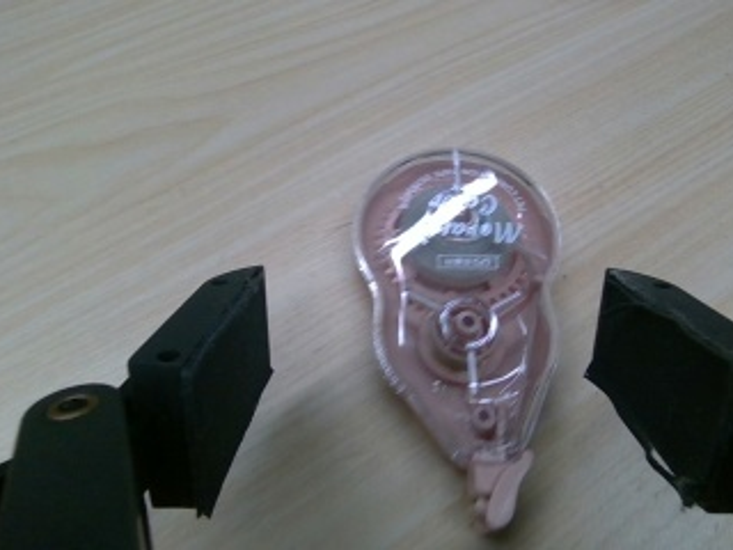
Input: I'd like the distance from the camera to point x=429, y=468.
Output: 10.5 cm
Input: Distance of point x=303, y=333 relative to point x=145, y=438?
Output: 5.8 cm
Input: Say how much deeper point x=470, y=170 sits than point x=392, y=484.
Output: 3.8 cm
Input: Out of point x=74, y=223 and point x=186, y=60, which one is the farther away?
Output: point x=186, y=60
